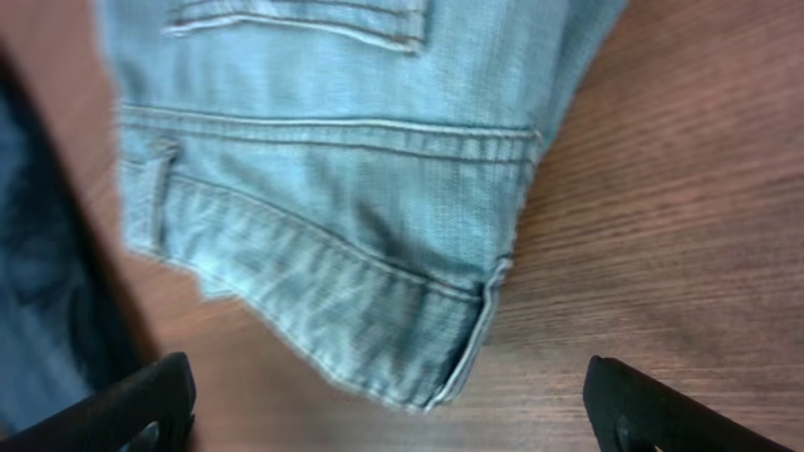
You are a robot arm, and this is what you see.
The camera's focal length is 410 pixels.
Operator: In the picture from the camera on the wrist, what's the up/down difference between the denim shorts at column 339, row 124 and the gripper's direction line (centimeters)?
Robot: 4.5 centimetres up.
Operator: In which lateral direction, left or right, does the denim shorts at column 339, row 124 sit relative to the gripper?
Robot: Left.
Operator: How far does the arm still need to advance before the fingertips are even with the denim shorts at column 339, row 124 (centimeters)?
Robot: Approx. 6.7 centimetres.
